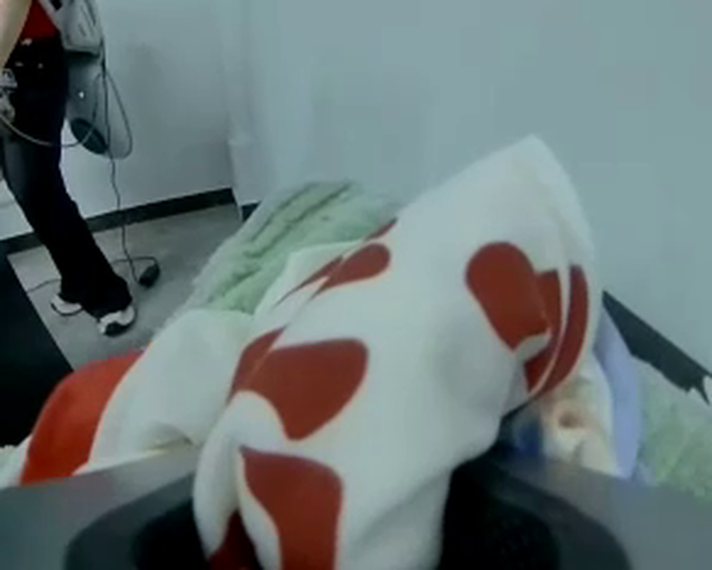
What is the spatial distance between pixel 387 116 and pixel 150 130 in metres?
1.37

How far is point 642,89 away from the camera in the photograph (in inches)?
6.76

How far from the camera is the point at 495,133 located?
11.68 inches

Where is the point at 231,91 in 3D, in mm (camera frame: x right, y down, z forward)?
(-504, -778, 1325)

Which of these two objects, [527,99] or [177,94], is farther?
[177,94]

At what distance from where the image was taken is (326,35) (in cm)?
54.0

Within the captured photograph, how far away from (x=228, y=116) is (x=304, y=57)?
92.0 cm

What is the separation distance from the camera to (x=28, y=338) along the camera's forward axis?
0.53m

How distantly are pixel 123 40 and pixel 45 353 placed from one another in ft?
4.10

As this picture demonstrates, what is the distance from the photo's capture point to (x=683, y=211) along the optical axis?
0.17m

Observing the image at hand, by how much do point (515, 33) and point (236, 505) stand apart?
1.085 feet

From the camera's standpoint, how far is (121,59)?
1.15m

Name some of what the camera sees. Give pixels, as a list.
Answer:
- cloth [380,348]

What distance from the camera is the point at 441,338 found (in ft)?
0.22

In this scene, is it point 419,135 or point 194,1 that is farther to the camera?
point 194,1

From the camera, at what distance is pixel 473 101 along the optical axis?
12.11 inches

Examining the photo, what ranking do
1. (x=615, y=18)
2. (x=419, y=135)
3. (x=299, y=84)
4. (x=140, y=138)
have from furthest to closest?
(x=140, y=138) → (x=299, y=84) → (x=419, y=135) → (x=615, y=18)

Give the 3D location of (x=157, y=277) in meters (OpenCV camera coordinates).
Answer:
(-0.725, -0.019, 1.250)
